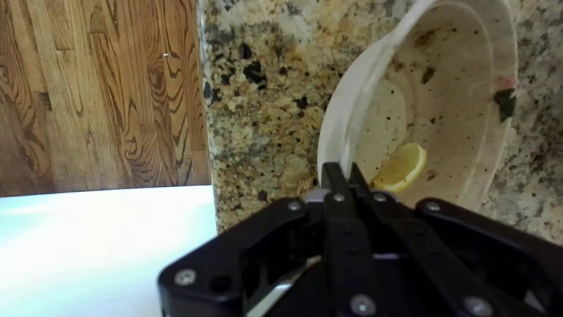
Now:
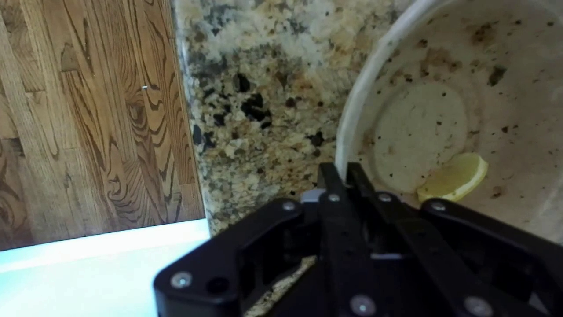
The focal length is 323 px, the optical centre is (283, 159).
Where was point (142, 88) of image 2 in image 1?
[163, 55]
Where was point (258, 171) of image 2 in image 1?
[253, 124]
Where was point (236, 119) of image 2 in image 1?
[238, 80]
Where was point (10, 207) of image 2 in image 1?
[36, 156]
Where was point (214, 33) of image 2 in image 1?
[227, 9]
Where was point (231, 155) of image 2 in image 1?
[232, 109]
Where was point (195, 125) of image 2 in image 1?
[206, 82]
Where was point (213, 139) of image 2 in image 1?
[219, 94]
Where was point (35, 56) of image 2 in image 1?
[67, 16]
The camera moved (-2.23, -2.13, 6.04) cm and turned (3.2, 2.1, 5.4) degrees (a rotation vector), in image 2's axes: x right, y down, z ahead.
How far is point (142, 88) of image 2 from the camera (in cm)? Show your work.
Match in image 1: (163, 55)
Lens distortion: small
Without the rotation = (163, 55) rotated by (-3.2, -2.1, -5.4) degrees = (143, 85)
Shift in y = 85 - 88 = -3 px, too small to triangulate
Depth ~ 107.2 cm
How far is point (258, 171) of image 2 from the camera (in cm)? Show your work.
Match in image 1: (253, 124)
Lens distortion: small
Without the rotation = (253, 124) rotated by (-3.2, -2.1, -5.4) degrees = (239, 146)
Shift in y = 146 - 171 = -25 px
Pixels from centre = 146 - 159 = -13 px
Depth = (focal length * move down - pixels from centre * move ahead) / shift = (323 * (-2.13) - (-13) * 6.04) / (-25) = (-687.99 - (-78.52)) / (-25) = -609.47 / (-25) = 24.4 cm
